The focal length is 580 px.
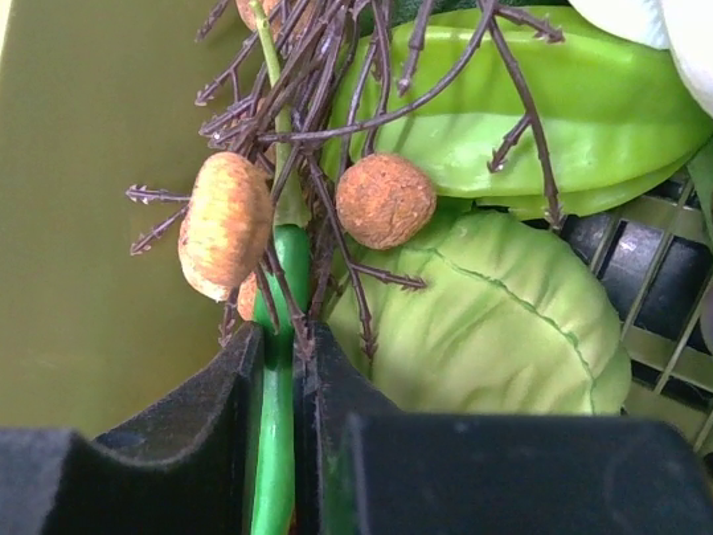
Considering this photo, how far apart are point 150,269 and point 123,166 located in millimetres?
33

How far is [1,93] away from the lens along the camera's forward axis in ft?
0.370

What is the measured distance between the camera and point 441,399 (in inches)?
5.23

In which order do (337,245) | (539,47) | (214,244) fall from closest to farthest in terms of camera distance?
(214,244)
(539,47)
(337,245)

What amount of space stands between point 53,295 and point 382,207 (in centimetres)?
8.6

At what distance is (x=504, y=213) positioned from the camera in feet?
0.497

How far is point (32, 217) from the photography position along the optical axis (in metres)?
0.128

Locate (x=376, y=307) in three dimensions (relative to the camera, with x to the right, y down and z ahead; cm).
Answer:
(0.5, 1.0, 14.3)

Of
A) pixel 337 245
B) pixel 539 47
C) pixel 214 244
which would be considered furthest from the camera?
pixel 337 245

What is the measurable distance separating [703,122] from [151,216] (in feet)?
0.450

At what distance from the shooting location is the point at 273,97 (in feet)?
0.398

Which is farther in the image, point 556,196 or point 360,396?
point 556,196

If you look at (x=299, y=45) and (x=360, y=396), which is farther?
(x=299, y=45)

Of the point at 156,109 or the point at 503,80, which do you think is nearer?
the point at 503,80

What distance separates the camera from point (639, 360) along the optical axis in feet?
0.639

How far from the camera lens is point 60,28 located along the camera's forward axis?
0.385 ft

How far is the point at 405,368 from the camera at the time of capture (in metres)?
0.137

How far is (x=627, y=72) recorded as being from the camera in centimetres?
12.3

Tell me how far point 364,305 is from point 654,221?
0.108 meters

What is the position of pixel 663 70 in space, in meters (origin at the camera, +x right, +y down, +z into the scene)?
(0.064, -0.041, 0.124)

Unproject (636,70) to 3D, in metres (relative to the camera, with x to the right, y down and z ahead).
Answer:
(0.058, -0.041, 0.123)

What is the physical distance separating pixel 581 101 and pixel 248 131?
0.233ft

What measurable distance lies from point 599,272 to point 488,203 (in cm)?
7.3
